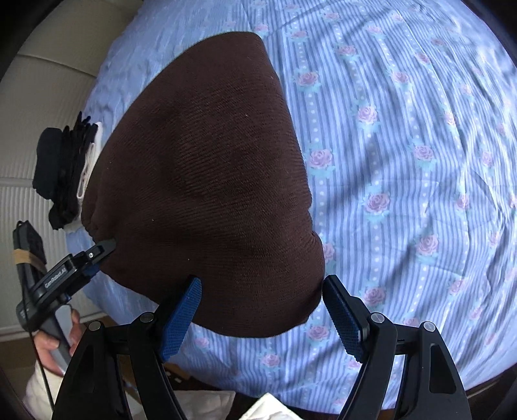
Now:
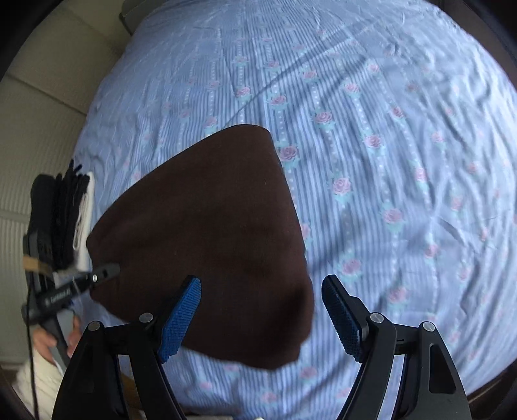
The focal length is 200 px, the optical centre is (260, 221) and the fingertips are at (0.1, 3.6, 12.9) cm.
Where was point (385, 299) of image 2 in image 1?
[414, 248]
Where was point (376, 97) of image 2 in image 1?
[402, 42]
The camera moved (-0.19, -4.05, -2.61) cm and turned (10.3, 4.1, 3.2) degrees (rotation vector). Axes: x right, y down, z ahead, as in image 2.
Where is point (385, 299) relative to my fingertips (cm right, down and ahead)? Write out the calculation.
Match in image 1: (414, 248)
Lens distortion: too large to triangulate
Estimated depth ≈ 17.1 cm
Right of the camera ≈ 13.5 cm
Down from the camera ≈ 8.4 cm
Offset = (right, down, depth) - fingertips = (13.5, 8.4, 17.1) - (0.1, 3.6, 12.9) = (13.4, 4.8, 4.2) cm
Would the fingertips close on that exact spot? no
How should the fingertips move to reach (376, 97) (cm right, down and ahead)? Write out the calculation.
Match in image 1: (402, 42)
Lens distortion: too large to triangulate
Estimated depth ≈ 19.2 cm
Right of the camera ≈ 15.5 cm
Down from the camera ≈ -16.4 cm
Offset = (right, down, depth) - fingertips = (15.5, -16.4, 19.2) - (0.1, 3.6, 12.9) = (15.4, -20.0, 6.3) cm
Would the fingertips close on that exact spot? no
